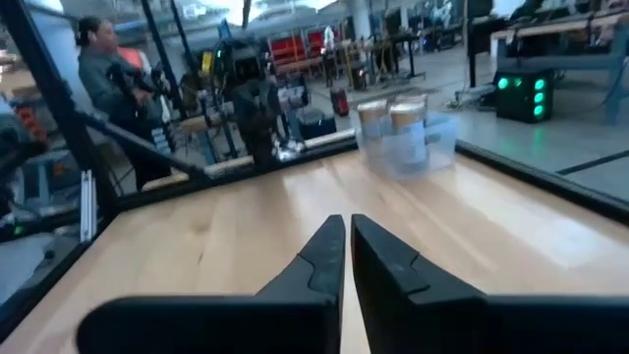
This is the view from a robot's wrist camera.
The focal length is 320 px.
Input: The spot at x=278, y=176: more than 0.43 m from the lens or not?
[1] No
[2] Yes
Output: [2] Yes
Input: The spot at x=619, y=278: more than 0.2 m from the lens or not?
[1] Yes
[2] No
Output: [1] Yes
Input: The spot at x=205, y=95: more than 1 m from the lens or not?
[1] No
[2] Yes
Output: [1] No
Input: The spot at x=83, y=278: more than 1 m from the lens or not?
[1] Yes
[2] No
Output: [2] No
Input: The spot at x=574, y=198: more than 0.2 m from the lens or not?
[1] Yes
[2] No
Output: [1] Yes
